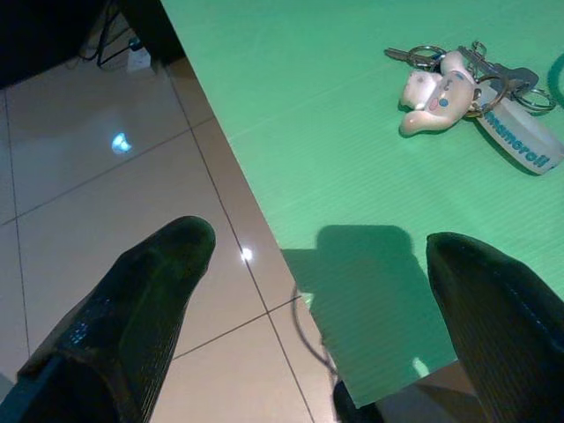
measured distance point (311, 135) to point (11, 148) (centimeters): 112.3
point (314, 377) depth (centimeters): 66.9
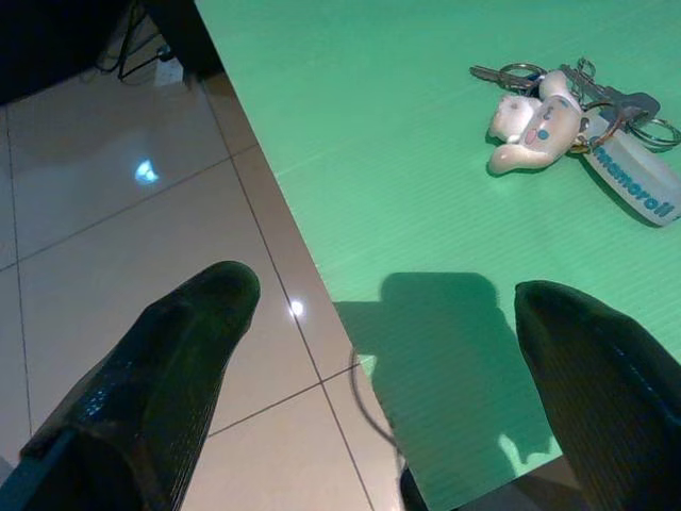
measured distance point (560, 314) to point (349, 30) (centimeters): 21.0
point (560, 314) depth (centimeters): 8.3
